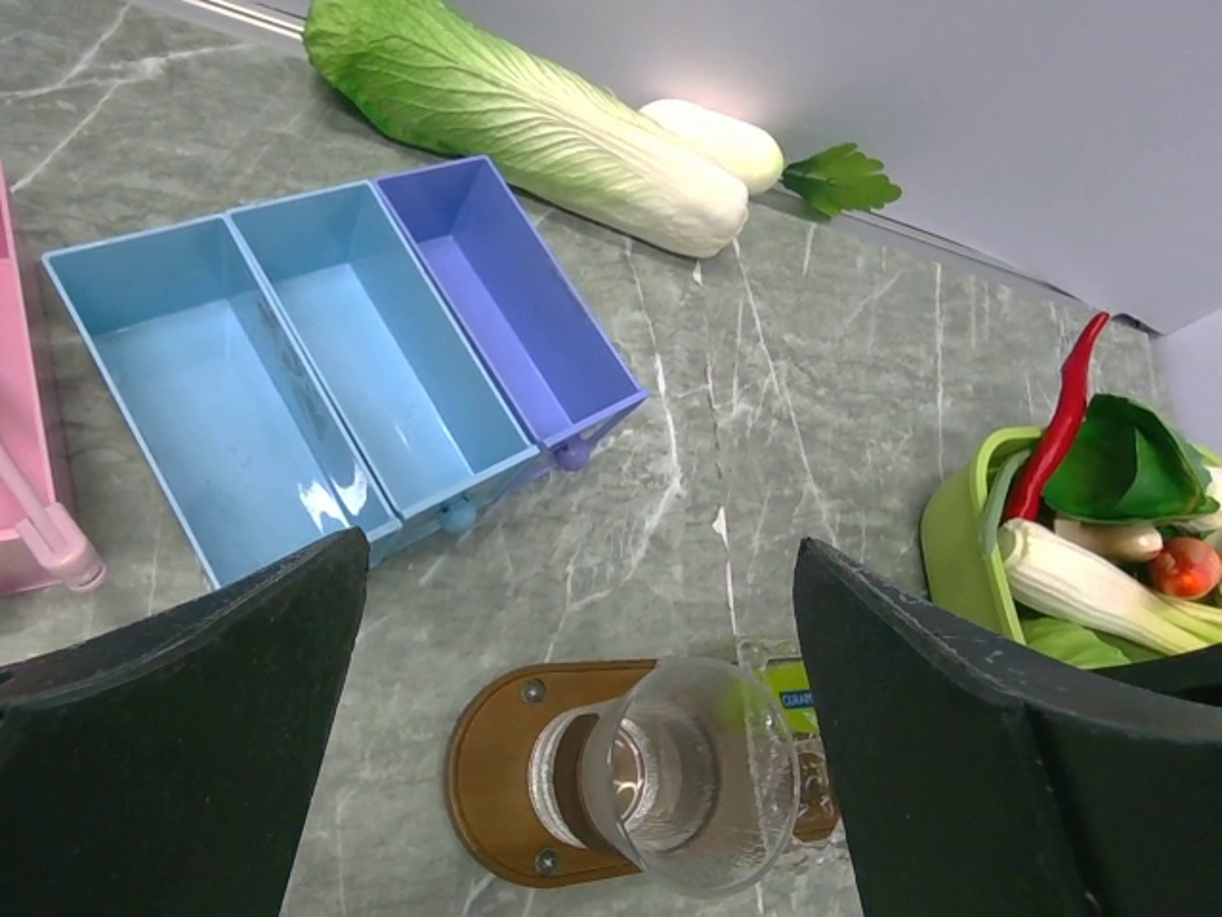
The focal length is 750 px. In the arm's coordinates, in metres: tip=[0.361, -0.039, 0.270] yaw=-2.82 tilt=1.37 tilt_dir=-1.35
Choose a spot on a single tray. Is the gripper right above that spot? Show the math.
Single tray: pixel (499, 774)
Where the gripper would land: (371, 713)
Offset right in the picture ≈ 0.059 m
Offset up in the picture ≈ -0.027 m
Picture right, in the arm's axes = (cos(yaw), sin(yaw)) = (cos(-2.82), sin(-2.82)) = (-0.949, -0.316)
Picture up, in the arm's axes = (-sin(yaw), cos(yaw)) = (0.316, -0.949)
Move = offset right × picture right + offset up × picture up = 0.059 × (-0.949, -0.316) + (-0.027) × (0.316, -0.949) = (-0.065, 0.007) m
Goal = tip + move = (0.361, -0.039) + (-0.065, 0.007) = (0.296, -0.032) m
Length of the move = √((-0.065)² + 0.007²) = 0.065 m
Lined up (within 0.02 m)? 0.065 ≥ 0.02, so no
